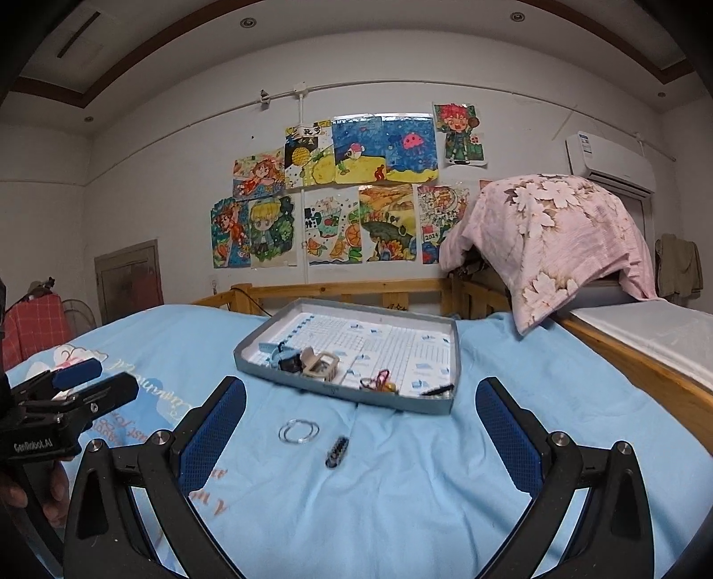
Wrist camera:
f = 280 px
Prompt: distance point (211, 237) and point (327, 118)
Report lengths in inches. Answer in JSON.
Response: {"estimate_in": 34.9}

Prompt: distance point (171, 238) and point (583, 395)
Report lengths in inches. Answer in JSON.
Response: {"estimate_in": 73.3}

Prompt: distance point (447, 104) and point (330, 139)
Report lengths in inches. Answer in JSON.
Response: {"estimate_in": 25.0}

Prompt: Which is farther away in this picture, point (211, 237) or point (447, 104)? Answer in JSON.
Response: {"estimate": "point (211, 237)"}

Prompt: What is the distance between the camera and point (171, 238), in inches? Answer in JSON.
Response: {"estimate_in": 53.3}

